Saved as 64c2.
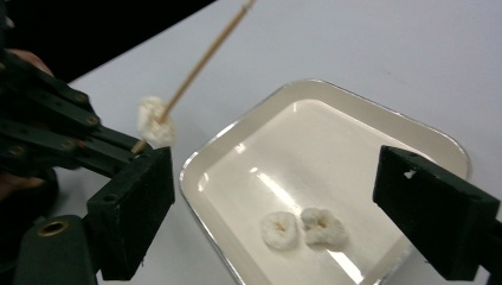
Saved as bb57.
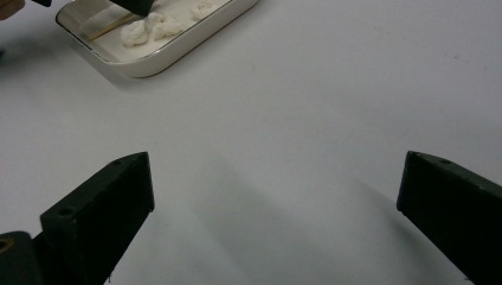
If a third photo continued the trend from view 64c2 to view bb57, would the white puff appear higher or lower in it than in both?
higher
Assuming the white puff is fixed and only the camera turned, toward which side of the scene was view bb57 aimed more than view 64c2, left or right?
right
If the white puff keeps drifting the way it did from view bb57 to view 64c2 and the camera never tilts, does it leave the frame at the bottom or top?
bottom
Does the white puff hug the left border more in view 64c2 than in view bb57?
no
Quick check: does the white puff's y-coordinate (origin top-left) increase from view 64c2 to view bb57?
no
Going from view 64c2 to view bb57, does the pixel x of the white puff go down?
yes
